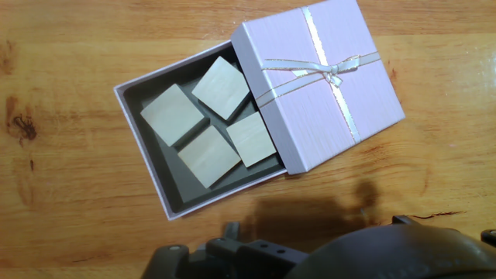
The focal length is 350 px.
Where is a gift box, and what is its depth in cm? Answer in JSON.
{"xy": [302, 51], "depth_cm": 34.6}
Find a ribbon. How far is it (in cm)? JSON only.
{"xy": [312, 72], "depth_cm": 34.6}
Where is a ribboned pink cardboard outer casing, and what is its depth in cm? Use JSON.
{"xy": [304, 119], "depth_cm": 33.4}
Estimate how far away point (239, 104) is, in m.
0.379
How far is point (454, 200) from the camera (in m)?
0.426
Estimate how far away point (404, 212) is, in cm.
42.7
